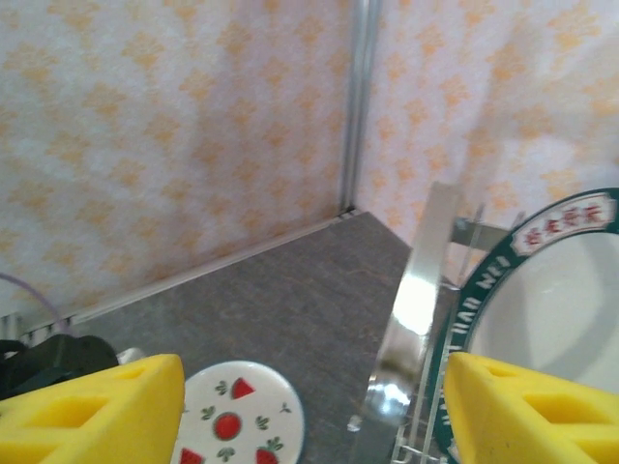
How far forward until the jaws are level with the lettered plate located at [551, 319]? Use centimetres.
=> 10.2
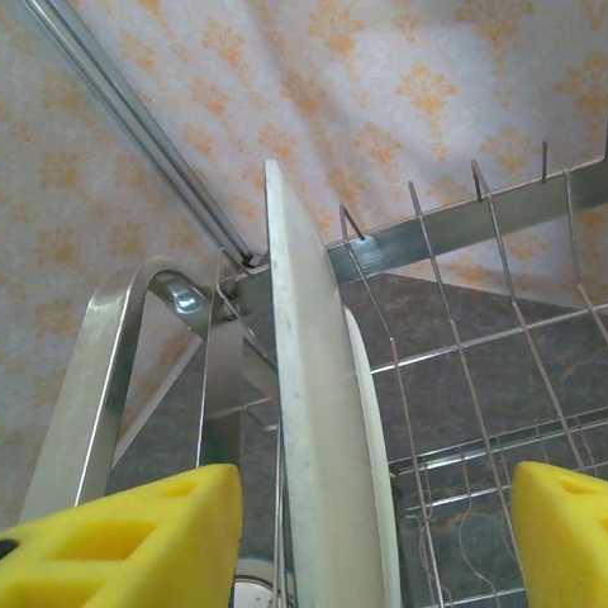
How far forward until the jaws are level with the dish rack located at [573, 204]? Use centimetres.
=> 16.3
